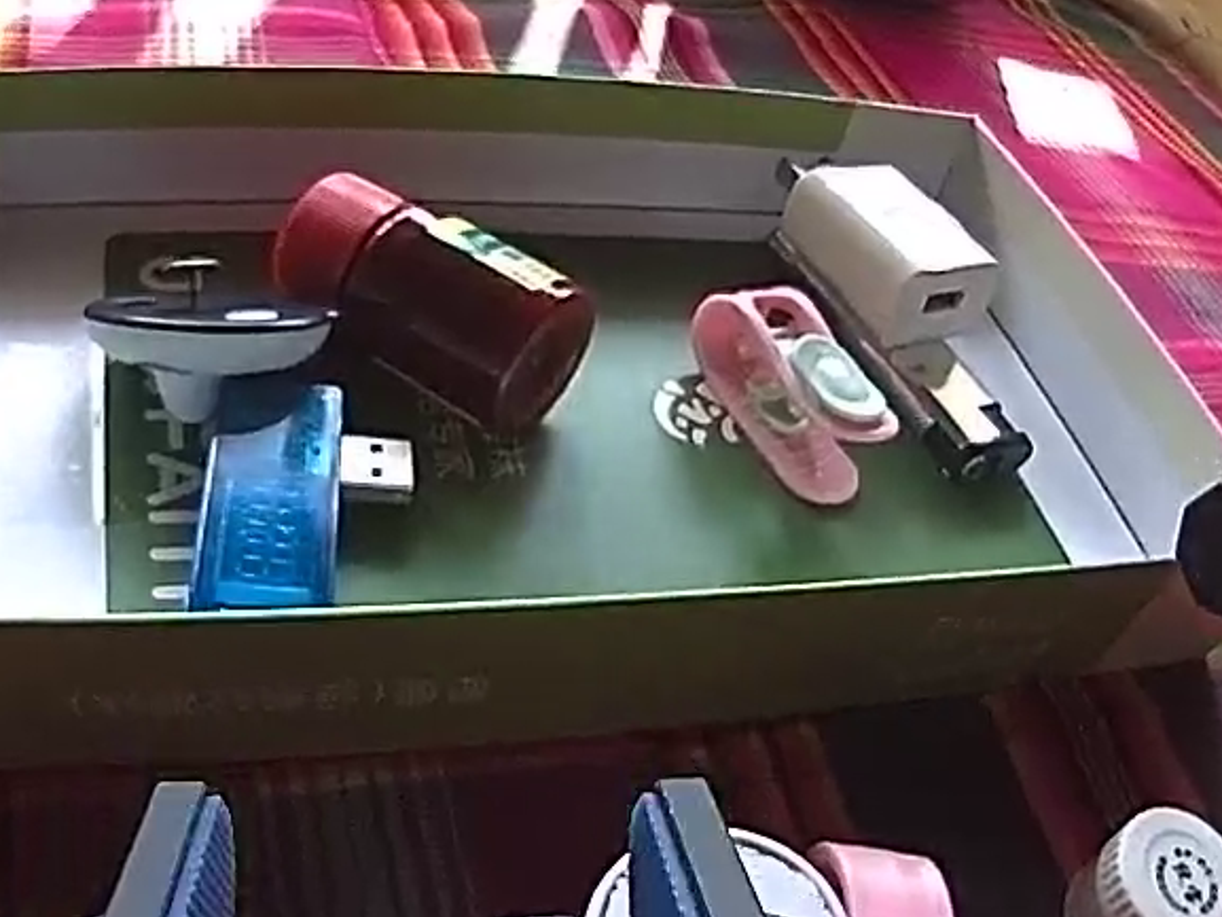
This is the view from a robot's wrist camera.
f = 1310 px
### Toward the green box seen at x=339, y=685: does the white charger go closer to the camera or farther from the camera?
closer

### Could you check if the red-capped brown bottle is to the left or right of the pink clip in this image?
left

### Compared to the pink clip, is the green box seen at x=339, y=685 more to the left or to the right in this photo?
left

